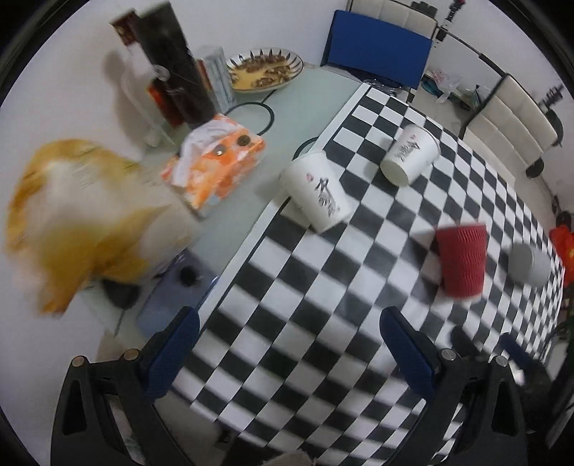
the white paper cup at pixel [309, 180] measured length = 10 centimetres
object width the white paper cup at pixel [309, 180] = 6 centimetres
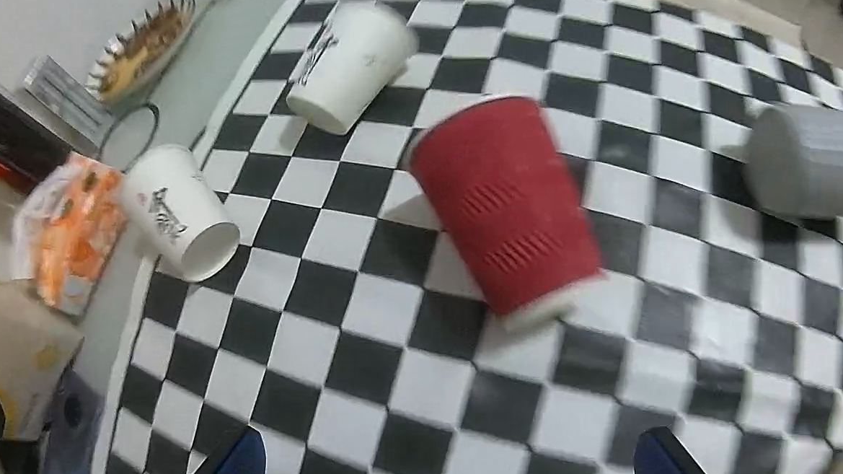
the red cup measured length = 11 centimetres
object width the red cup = 7 centimetres
